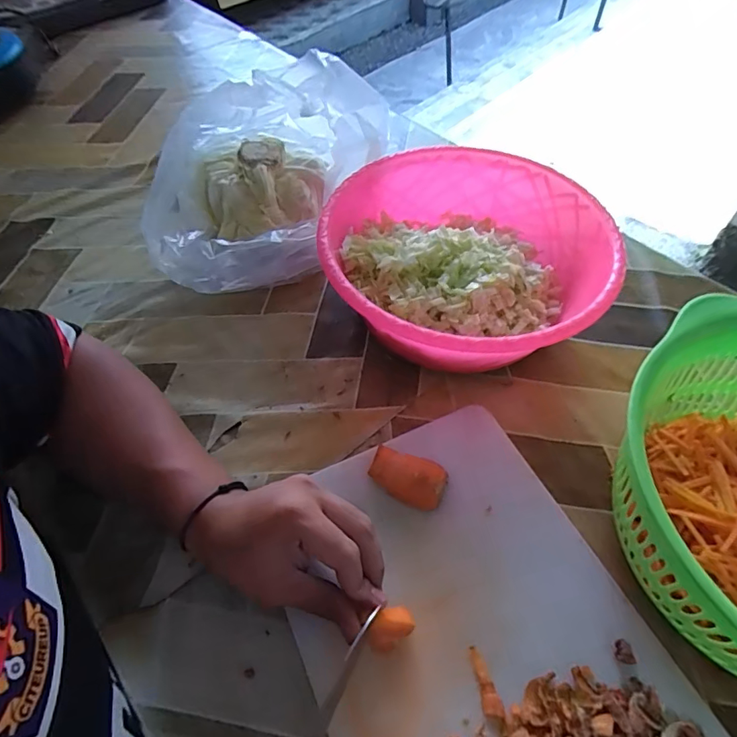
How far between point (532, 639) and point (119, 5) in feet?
3.716

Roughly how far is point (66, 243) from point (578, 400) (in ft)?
1.783

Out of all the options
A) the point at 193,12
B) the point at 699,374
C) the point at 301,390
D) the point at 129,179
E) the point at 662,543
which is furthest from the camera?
the point at 193,12

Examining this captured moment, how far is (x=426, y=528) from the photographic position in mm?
330

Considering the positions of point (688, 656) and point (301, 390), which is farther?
point (301, 390)

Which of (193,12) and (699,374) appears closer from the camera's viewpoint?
(699,374)

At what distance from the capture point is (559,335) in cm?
33.0

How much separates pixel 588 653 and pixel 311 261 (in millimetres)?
376

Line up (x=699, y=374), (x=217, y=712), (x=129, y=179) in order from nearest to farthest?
(x=217, y=712), (x=699, y=374), (x=129, y=179)

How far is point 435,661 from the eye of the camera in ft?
0.937

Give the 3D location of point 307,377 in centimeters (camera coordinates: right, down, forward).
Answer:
(-5.4, 0.8, 41.4)

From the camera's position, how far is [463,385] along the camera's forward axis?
405 mm

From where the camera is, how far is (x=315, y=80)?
43.1cm

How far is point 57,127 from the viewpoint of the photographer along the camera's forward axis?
0.628 meters

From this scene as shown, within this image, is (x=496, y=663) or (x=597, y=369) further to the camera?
(x=597, y=369)

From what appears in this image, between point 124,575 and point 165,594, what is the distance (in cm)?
3.1

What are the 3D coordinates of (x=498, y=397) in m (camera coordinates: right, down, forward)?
(0.109, 0.024, 0.401)

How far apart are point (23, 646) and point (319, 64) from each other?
0.466m

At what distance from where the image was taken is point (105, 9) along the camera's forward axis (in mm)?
835

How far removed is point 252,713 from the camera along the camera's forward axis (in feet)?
0.903

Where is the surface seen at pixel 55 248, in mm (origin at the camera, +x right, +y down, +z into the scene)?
(-343, -132, 514)

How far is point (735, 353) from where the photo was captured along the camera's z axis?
0.314m

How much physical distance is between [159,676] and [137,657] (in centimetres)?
1.9
